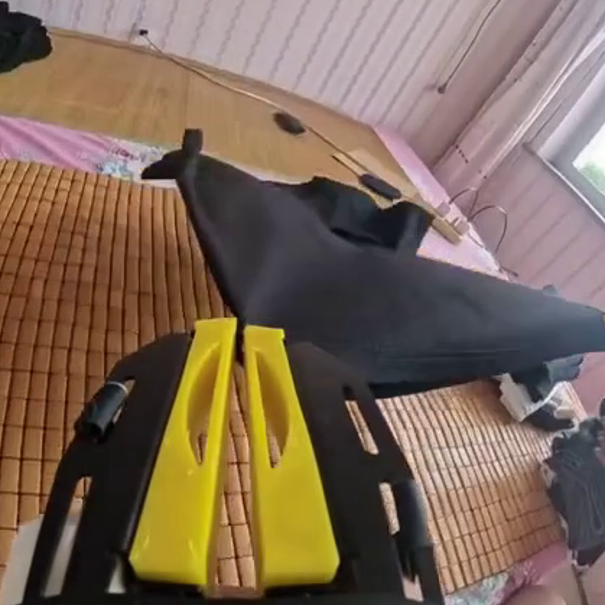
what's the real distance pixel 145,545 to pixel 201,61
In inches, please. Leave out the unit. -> 69.1
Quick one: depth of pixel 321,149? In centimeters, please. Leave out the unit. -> 129.4
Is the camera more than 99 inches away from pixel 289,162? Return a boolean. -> false
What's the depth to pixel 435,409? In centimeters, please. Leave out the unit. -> 73.0
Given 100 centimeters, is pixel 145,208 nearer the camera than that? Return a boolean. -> true
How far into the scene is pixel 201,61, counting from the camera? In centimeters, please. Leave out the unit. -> 144.1
